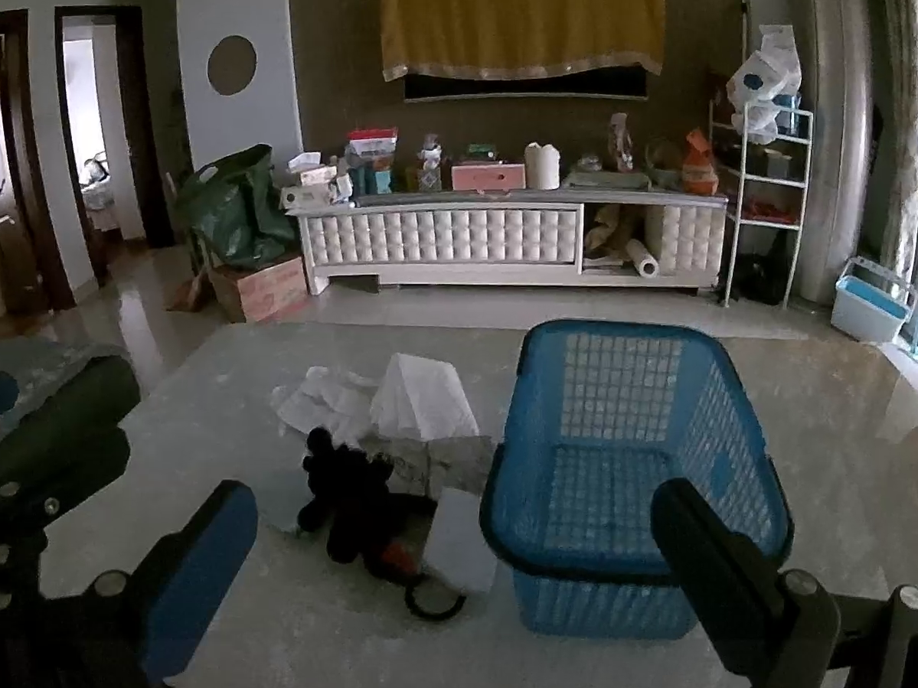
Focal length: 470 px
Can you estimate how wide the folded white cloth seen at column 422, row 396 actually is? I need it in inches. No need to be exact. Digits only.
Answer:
4
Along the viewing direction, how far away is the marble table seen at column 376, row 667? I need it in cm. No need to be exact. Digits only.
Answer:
24
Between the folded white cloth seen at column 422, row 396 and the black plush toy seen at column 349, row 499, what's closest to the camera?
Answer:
black plush toy
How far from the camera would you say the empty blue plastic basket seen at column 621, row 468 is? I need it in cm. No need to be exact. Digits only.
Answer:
38
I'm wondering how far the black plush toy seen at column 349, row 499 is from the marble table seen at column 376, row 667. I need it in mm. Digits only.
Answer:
121
